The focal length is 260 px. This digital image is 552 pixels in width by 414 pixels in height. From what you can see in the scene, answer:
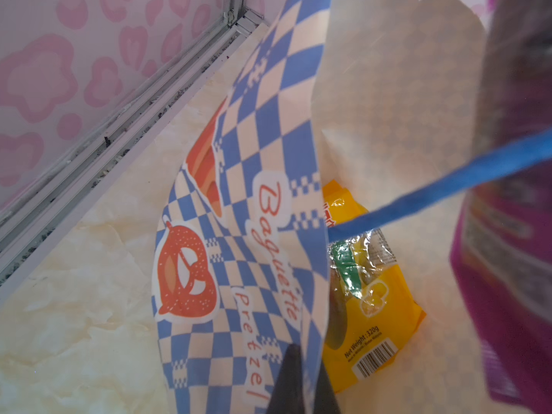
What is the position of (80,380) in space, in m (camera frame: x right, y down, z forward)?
(-0.178, 0.149, 0.255)

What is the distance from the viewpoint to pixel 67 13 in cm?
28.2

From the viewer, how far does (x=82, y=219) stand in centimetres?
30.5

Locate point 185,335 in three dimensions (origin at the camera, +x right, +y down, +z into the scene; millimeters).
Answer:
(-51, 70, 154)

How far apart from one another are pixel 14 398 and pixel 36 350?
35 millimetres

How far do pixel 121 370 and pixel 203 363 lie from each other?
0.580ft

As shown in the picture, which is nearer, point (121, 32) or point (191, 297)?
point (191, 297)

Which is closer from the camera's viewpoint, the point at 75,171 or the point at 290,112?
the point at 290,112

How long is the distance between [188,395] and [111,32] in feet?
1.25

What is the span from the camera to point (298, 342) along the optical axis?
88mm

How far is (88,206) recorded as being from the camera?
31.6cm

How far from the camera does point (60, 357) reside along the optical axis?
0.26 meters

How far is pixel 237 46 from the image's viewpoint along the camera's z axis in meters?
0.48

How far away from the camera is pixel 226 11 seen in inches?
20.83

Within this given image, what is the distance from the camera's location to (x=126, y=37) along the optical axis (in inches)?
14.33

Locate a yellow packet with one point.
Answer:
(372, 319)

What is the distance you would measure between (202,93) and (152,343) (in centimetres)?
32.1
